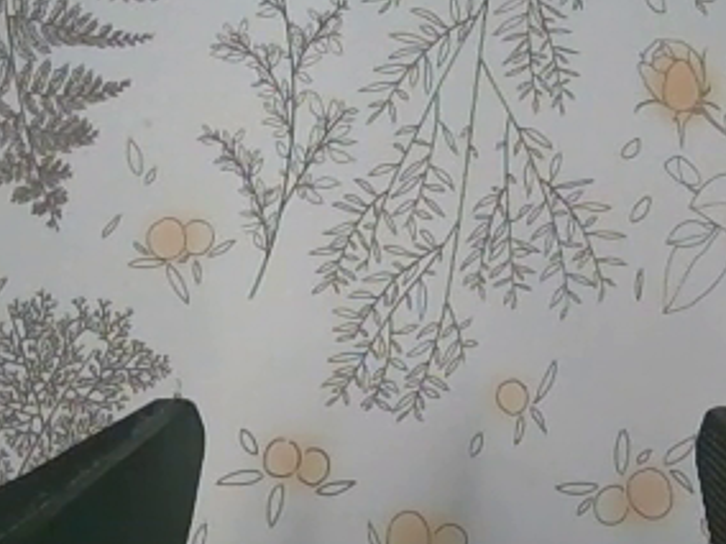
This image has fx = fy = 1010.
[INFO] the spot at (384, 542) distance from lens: 244mm.
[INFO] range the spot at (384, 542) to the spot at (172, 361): 68mm.
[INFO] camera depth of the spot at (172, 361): 250mm.
